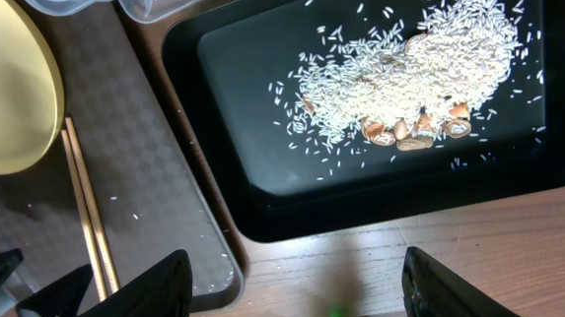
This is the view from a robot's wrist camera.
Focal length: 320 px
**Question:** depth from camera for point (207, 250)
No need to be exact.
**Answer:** I'd estimate 344 millimeters.

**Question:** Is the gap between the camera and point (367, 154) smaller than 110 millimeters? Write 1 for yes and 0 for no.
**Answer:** 0

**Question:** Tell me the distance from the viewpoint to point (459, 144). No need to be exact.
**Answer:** Roughly 259 millimeters from the viewpoint.

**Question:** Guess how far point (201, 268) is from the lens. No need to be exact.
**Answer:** Depth: 355 millimeters.

